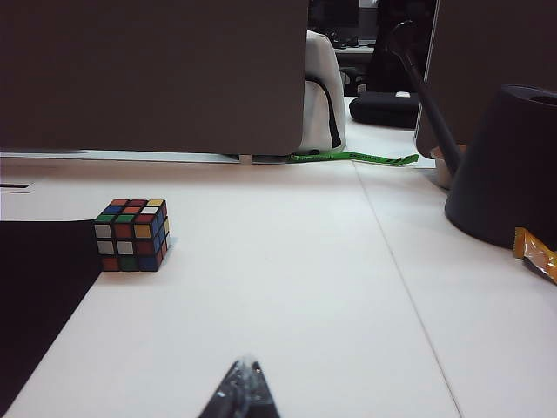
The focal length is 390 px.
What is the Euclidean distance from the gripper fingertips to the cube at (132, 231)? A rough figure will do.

It measures 13 inches.

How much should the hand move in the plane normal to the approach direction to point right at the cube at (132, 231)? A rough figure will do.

It's 6 inches left and 6 inches down.

